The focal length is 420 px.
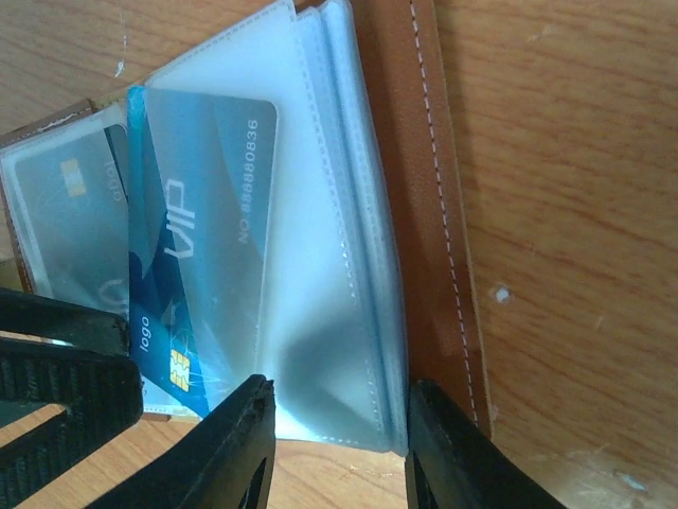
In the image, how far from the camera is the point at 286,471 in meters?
0.12

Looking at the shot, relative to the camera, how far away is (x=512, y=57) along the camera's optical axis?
0.08 metres

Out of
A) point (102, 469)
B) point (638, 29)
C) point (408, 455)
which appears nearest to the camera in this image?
point (638, 29)

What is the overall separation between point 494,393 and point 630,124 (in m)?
0.06

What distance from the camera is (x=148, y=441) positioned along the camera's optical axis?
145mm

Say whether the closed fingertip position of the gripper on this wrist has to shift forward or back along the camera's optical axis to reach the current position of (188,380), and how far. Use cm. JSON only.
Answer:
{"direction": "forward", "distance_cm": 2.0}

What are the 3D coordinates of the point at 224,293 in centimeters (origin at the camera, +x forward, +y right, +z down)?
(10.3, -2.8, 1.0)

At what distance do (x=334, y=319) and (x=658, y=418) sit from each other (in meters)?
0.07

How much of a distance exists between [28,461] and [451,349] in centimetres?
9.0

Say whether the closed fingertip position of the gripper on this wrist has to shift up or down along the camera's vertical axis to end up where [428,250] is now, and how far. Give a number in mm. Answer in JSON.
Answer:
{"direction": "up", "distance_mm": 33}

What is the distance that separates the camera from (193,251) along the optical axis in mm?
105

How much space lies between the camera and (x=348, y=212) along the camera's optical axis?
8.4 cm

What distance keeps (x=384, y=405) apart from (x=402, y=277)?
1.11 inches

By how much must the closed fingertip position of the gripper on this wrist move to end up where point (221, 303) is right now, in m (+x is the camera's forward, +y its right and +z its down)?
(0.008, -0.031, -0.020)

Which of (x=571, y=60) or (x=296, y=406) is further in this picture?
(x=296, y=406)

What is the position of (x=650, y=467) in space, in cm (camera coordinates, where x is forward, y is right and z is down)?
(8.1, 6.2, 4.2)

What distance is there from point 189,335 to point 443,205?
7.5cm

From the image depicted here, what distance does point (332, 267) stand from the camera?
8.8cm

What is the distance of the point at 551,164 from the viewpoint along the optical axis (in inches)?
3.15

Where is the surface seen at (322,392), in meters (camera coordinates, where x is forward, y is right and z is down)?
(0.095, -0.004, 0.032)

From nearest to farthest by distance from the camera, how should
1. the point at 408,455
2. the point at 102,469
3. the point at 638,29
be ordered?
the point at 638,29
the point at 408,455
the point at 102,469

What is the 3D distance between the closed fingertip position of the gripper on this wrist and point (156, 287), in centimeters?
6.1

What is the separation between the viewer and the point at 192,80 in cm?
9.5

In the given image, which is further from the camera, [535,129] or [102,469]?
[102,469]

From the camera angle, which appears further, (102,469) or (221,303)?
(102,469)

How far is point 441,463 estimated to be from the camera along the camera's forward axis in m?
0.07
